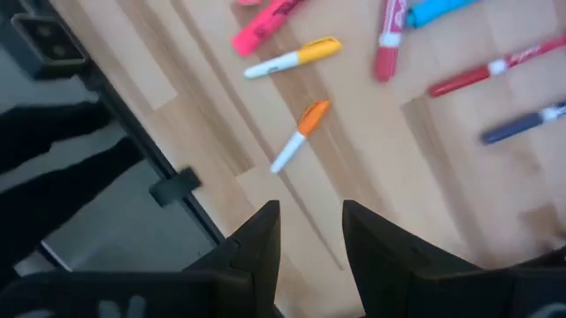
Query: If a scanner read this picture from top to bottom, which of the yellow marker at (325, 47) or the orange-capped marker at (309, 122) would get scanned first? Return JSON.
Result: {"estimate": "the yellow marker"}
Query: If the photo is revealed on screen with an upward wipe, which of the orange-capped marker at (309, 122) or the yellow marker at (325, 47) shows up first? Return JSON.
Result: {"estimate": "the orange-capped marker"}
